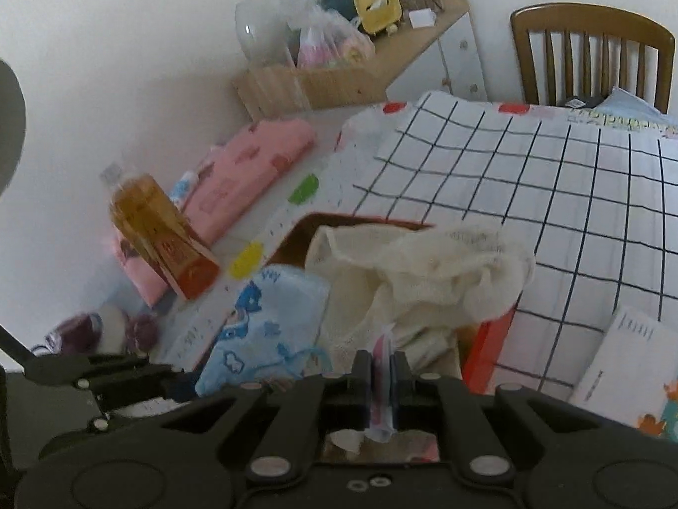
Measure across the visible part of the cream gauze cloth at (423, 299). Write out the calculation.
Actual size ≈ 10.3 cm
Opposite edges: (328, 300), (517, 299)
Apparent size = √((517 − 328)² + (300 − 299)²) = 189 px
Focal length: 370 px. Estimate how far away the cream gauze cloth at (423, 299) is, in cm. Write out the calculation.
Distance from the camera = focal length × actual size ÷ apparent size = 370 × 10.3 ÷ 189 = 20.2 cm
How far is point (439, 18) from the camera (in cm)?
77.6
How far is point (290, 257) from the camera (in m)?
0.309
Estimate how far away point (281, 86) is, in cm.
59.9
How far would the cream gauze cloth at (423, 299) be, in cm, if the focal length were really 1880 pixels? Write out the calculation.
Distance from the camera = focal length × actual size ÷ apparent size = 1880 × 10.3 ÷ 189 = 102.5 cm
